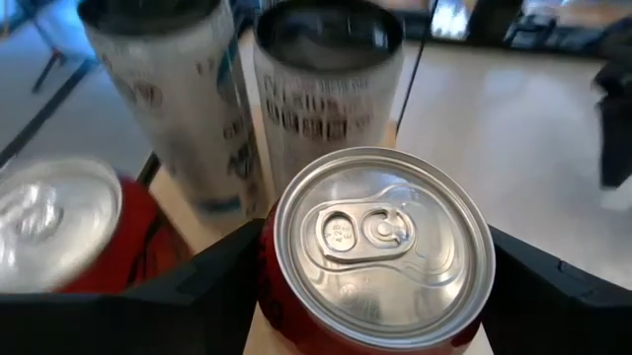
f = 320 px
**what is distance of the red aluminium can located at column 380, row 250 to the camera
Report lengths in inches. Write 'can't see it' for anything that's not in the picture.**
3.0 in.

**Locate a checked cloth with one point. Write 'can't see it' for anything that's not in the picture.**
can't see it

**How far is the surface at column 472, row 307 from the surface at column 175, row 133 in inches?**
5.4 in.

